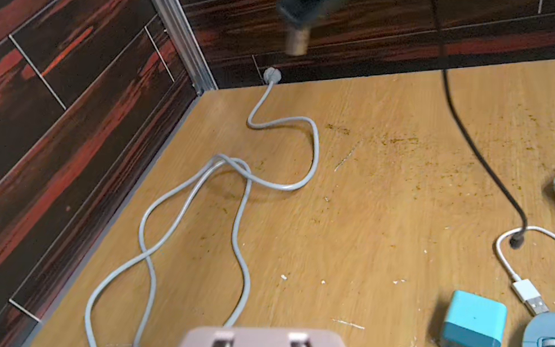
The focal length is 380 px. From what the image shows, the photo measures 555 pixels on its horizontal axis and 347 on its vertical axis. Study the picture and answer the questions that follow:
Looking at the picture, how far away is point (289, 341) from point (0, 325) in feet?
1.716

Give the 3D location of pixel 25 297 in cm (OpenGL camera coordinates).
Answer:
(-33.2, -15.2, -47.4)

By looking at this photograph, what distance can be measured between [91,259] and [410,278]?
423mm

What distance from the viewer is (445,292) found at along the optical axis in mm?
358

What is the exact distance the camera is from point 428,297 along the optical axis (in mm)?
359

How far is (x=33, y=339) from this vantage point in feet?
1.493

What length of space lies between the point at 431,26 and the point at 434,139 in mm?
191

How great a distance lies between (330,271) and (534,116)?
295 mm

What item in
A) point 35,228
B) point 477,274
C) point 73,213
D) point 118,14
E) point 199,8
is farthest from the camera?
point 199,8

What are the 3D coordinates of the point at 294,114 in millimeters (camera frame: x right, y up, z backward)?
(27, 87, -607)

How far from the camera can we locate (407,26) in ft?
1.937

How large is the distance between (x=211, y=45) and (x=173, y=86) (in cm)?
10.4

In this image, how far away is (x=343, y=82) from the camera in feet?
2.045

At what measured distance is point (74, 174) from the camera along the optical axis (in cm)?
53.6

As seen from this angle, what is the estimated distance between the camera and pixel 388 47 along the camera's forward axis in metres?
0.622

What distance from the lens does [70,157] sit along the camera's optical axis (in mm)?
530

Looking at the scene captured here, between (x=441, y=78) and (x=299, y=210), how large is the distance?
0.279 metres

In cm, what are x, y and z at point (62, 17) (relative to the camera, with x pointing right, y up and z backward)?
(-30.2, 20.5, -51.4)

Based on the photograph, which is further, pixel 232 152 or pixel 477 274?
pixel 232 152

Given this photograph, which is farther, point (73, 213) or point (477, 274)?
point (73, 213)

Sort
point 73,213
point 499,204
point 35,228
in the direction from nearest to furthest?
1. point 499,204
2. point 35,228
3. point 73,213

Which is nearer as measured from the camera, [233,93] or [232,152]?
[232,152]

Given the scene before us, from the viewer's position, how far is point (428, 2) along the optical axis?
55.9cm
